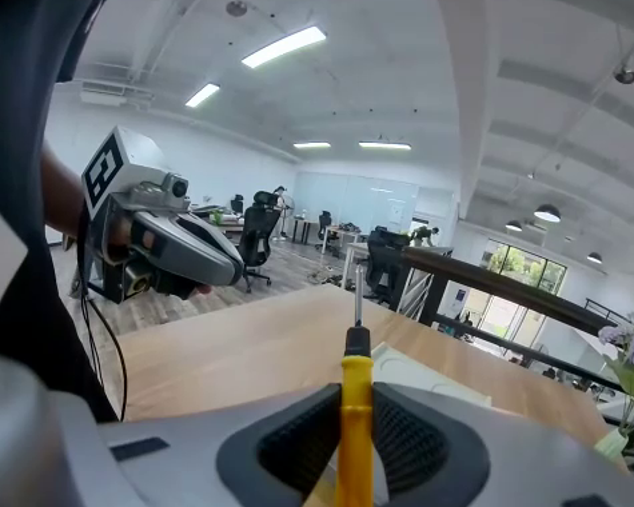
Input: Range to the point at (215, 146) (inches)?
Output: The z-distance from the camera to the point at (215, 146) is 186.5 inches.
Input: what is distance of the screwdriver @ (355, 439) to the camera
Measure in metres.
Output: Looking through the camera, the screwdriver @ (355, 439) is about 0.081 metres away.
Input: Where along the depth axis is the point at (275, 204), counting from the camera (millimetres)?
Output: The point at (275, 204) is at a depth of 2412 millimetres.
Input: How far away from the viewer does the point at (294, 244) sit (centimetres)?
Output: The point at (294, 244) has a depth from the camera of 595.0 centimetres.
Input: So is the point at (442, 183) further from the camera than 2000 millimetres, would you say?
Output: yes
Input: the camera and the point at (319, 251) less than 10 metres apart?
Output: yes
